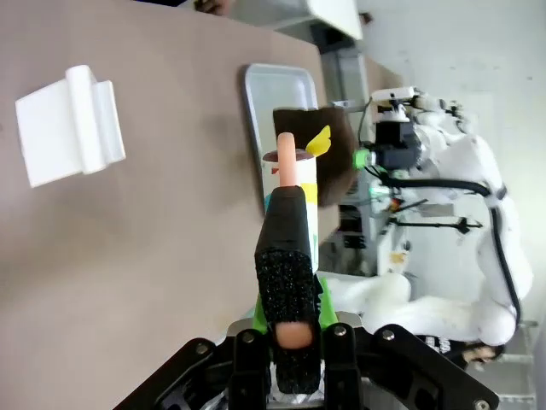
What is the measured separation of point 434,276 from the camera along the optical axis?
368.9cm

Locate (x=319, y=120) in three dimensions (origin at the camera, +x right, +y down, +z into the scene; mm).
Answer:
(58, -143, 421)

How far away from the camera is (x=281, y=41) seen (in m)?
0.71

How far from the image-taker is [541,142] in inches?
103.04

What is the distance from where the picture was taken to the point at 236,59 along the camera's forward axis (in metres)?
0.57

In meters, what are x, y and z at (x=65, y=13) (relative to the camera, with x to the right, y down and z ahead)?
(-0.279, -0.272, 0.265)

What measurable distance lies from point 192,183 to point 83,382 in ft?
1.16

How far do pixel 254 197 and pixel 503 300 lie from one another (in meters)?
0.59

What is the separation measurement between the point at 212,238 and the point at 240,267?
0.10m

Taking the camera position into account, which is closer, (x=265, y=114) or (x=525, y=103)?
(x=265, y=114)

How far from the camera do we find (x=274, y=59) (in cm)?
68.8

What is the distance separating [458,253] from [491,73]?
227.6cm

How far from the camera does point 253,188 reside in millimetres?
638

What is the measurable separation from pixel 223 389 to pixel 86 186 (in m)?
0.34

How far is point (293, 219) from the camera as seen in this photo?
125mm

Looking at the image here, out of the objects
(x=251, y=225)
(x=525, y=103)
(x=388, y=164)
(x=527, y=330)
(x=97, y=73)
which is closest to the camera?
(x=97, y=73)

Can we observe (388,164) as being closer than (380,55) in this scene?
Yes

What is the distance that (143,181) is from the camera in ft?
1.36

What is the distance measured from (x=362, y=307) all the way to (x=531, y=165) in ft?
11.42

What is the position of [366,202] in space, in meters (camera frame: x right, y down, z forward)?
(0.584, -0.128, 1.998)

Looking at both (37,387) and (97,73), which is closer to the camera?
(37,387)

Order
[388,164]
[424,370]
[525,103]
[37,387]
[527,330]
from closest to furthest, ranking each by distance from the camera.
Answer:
1. [424,370]
2. [37,387]
3. [388,164]
4. [525,103]
5. [527,330]

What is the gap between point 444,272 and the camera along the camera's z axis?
360.1 cm
